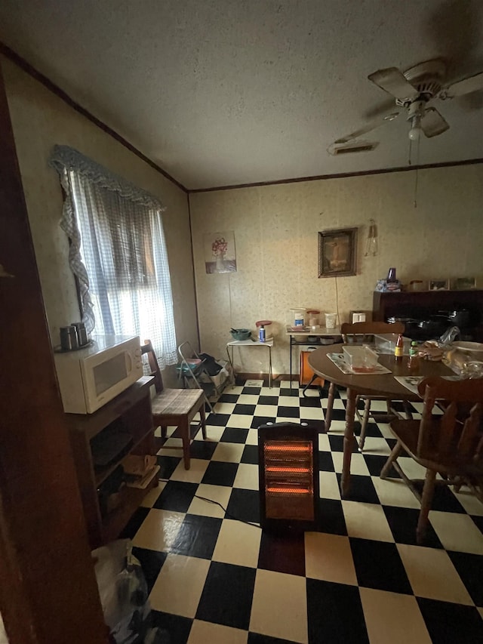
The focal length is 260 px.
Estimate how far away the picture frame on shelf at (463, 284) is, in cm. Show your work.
Edges: (452, 284), (476, 283)
Physical size ≈ 26.8 cm
Apparent size = √((476 − 452)² + (284 − 283)²) = 24 px
Distance from the camera = focal length × physical size / apparent size = 260 × 26.8 / 24 = 290.3 cm
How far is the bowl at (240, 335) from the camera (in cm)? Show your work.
Edges: (230, 332), (251, 333)
Physical size ≈ 27.0 cm
Apparent size = √((251 − 230)² + (333 − 332)²) = 21 px
Distance from the camera = focal length × physical size / apparent size = 260 × 27.0 / 21 = 334.3 cm
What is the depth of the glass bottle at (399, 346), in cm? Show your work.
Edges: (399, 334), (399, 361)
Physical size ≈ 17.3 cm
Apparent size = 361 − 334 = 27 px
Distance from the camera = focal length × physical size / apparent size = 260 × 17.3 / 27 = 166.6 cm
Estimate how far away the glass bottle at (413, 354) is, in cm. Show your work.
Edges: (413, 340), (413, 368)
Physical size ≈ 17.3 cm
Apparent size = 368 − 340 = 28 px
Distance from the camera = focal length × physical size / apparent size = 260 × 17.3 / 28 = 160.6 cm
